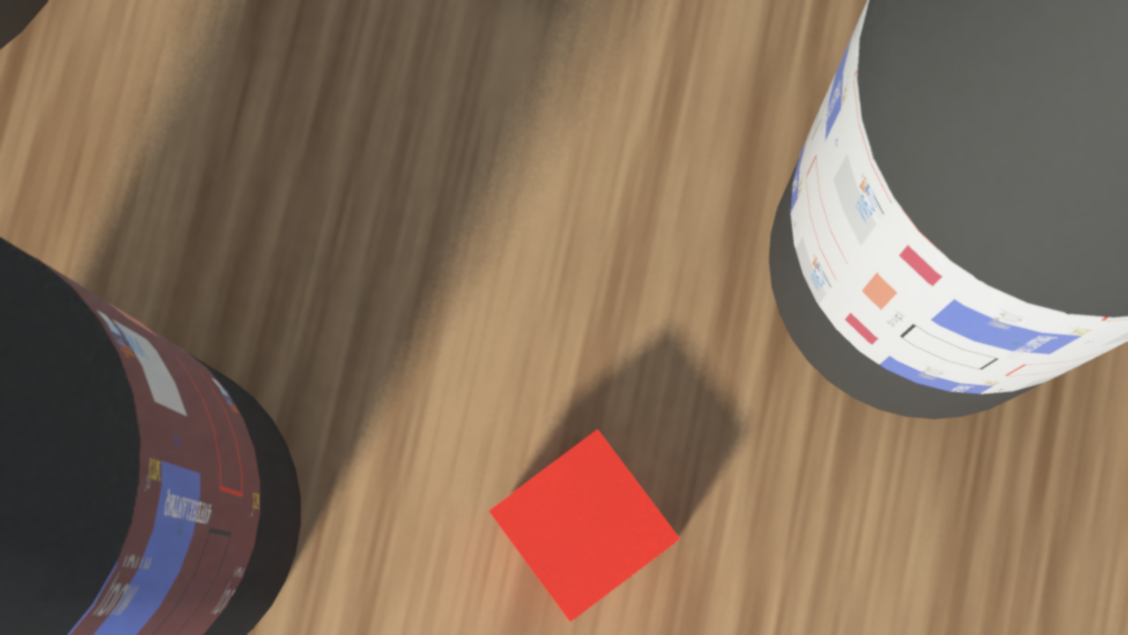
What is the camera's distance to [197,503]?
0.791ft

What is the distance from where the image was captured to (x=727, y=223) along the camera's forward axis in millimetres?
331

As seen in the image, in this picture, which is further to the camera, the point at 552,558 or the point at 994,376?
the point at 552,558

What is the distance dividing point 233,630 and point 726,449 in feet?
0.310

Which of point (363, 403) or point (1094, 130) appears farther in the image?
point (363, 403)

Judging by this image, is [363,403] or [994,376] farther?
[363,403]

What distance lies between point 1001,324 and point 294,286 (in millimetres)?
150

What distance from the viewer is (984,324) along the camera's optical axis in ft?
0.754

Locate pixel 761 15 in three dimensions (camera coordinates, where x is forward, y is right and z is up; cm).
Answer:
(33.8, 3.8, 5.8)

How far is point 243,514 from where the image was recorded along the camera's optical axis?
27.2 centimetres

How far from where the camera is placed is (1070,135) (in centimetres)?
17.4

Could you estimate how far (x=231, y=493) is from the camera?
263 millimetres

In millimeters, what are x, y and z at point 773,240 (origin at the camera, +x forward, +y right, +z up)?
(323, 39, 14)

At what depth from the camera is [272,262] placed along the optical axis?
332 millimetres

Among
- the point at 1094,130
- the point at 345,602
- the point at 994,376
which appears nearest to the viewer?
the point at 1094,130

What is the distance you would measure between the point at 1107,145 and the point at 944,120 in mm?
20

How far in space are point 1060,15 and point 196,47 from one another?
0.211 m

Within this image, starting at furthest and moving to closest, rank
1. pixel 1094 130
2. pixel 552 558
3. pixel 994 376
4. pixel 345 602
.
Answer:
pixel 345 602, pixel 552 558, pixel 994 376, pixel 1094 130

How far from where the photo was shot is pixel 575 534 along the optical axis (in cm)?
29.9

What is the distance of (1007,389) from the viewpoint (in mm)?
282

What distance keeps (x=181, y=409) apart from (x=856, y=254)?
0.314ft

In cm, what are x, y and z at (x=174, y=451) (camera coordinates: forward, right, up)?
(22.8, -5.1, -1.7)

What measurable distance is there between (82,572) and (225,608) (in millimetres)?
88
